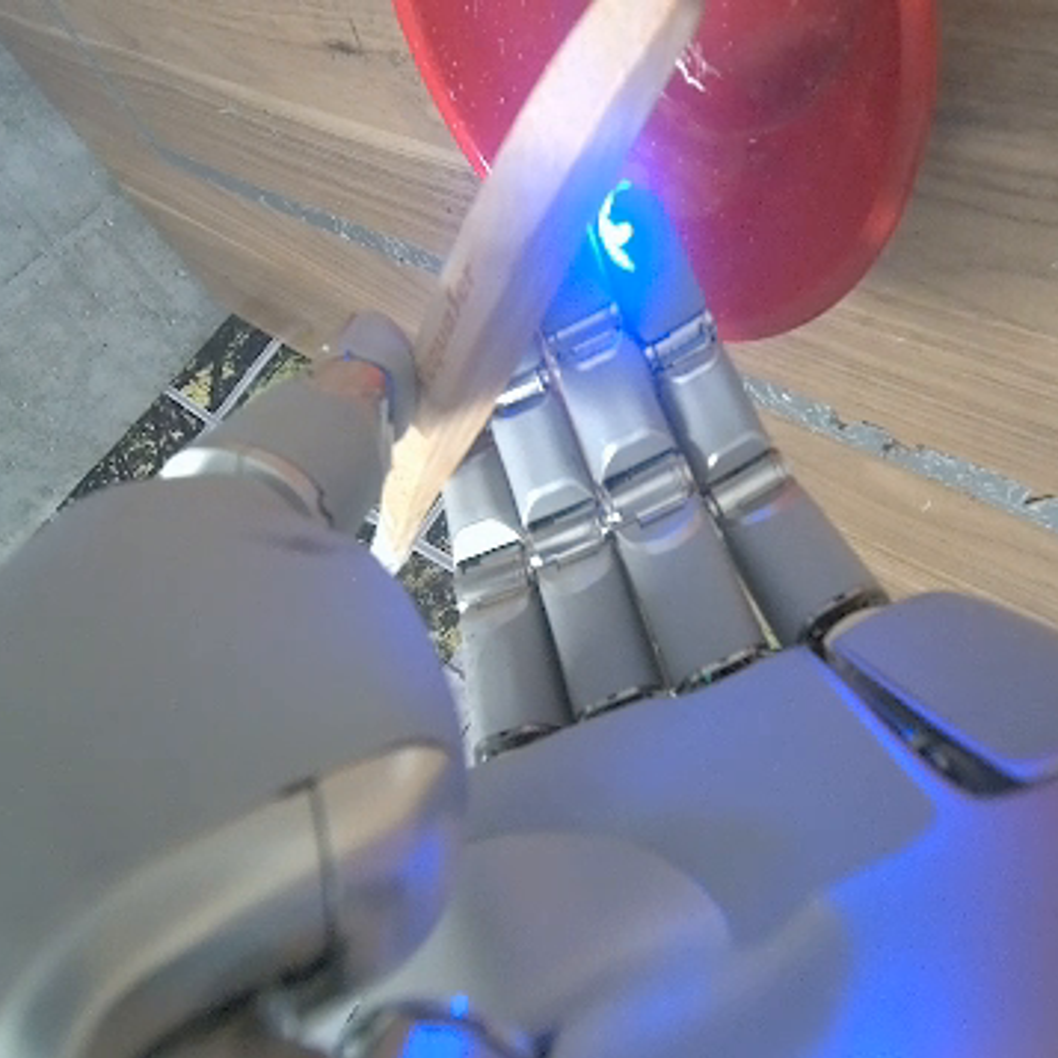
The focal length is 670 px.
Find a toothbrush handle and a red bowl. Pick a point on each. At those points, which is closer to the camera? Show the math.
Toothbrush handle: pixel (514, 253), depth: about 11.1 cm
Red bowl: pixel (795, 149), depth: about 19.5 cm
Comparison: 11.1 < 19.5
Answer: toothbrush handle
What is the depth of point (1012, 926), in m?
0.054
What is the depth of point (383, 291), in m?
0.523
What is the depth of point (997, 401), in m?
0.241
